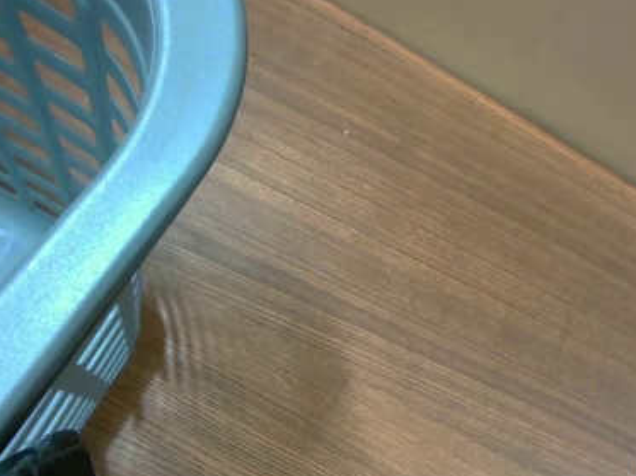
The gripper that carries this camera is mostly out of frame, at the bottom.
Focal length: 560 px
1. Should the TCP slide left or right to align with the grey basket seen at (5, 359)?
left
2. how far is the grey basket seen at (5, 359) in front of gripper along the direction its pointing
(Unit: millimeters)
5
